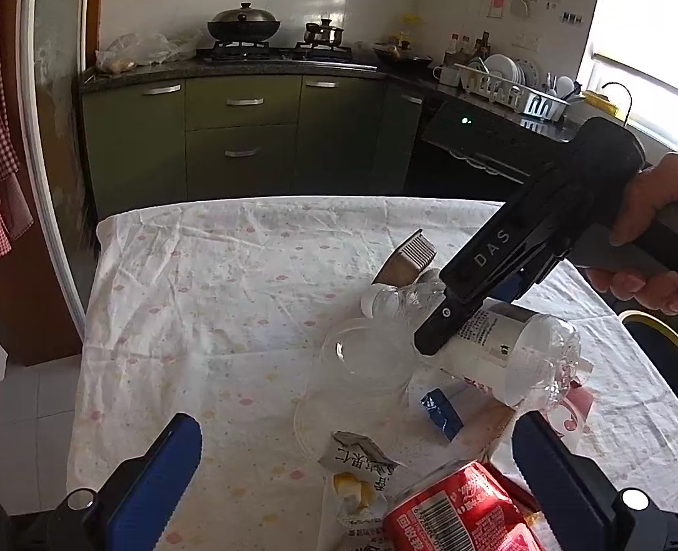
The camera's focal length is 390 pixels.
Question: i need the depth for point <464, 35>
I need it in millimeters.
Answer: about 1628 millimeters

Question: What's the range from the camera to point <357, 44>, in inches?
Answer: about 72.2 inches

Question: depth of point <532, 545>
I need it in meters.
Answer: about 0.141 meters

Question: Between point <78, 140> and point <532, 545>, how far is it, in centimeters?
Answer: about 161.5 centimeters

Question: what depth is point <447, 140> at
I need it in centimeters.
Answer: about 20.9 centimeters

